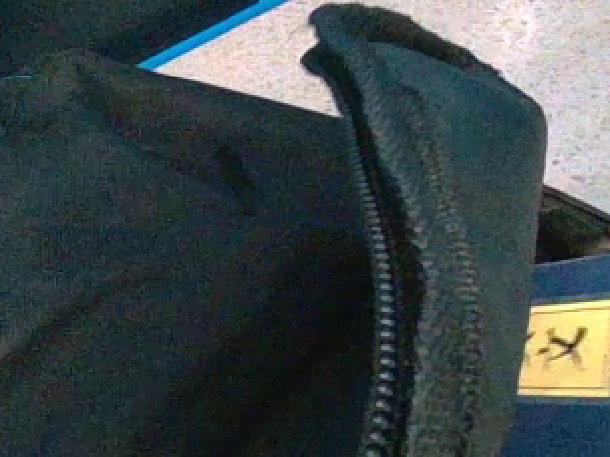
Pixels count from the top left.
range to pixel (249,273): 29.9 cm
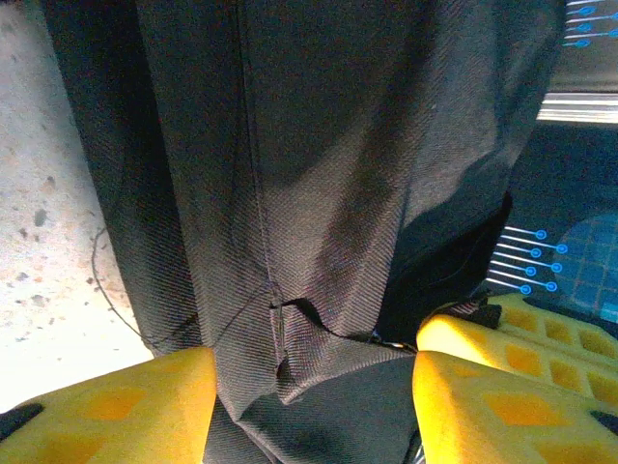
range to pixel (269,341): 13.6 cm
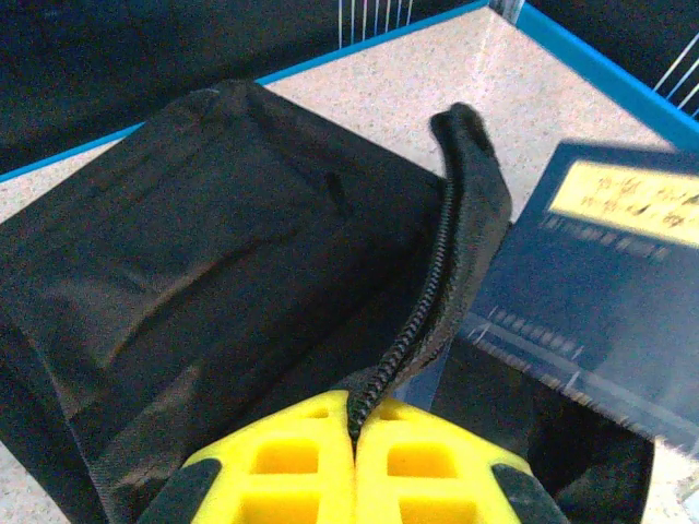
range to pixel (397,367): 8.1 cm
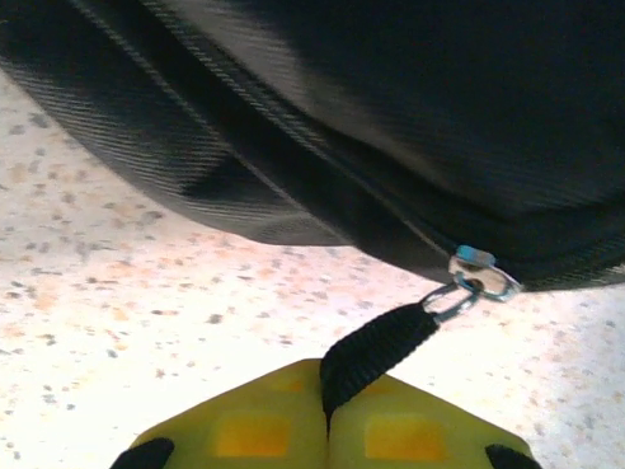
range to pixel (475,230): 10.5 cm
